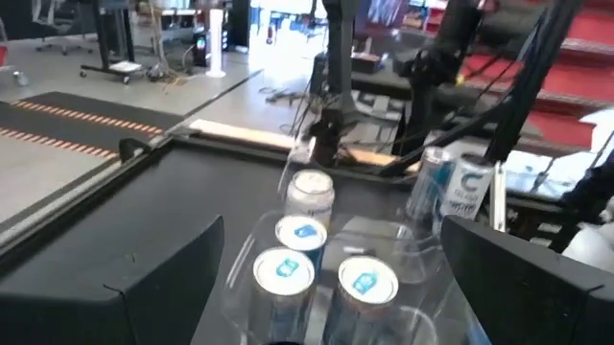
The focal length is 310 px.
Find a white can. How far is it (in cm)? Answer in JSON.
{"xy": [310, 196], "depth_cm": 41.0}
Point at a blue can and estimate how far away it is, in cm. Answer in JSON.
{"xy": [301, 234], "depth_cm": 30.9}
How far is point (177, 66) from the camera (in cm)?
489.6
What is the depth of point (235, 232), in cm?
51.5
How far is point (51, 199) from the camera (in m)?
1.860
